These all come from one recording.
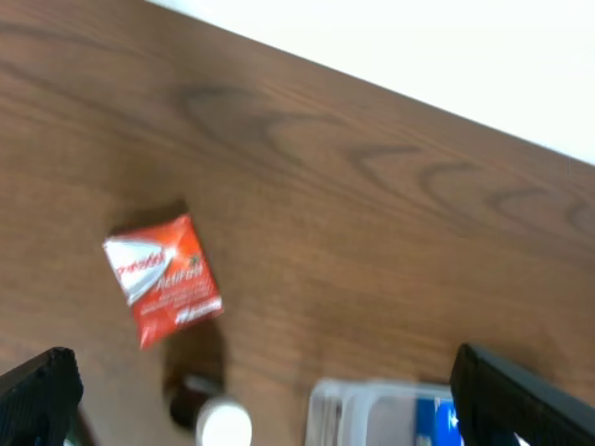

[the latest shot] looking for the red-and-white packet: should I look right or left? left
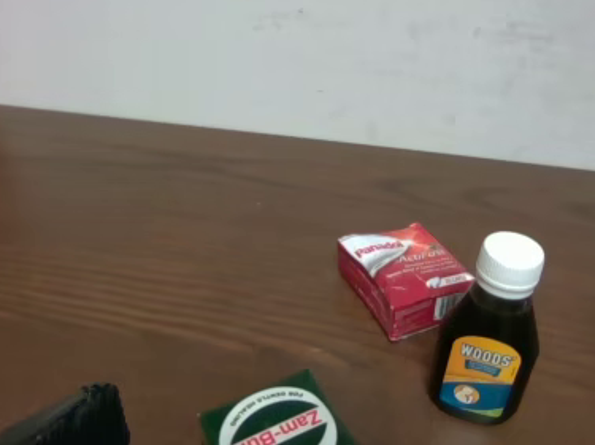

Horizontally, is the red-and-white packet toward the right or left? right
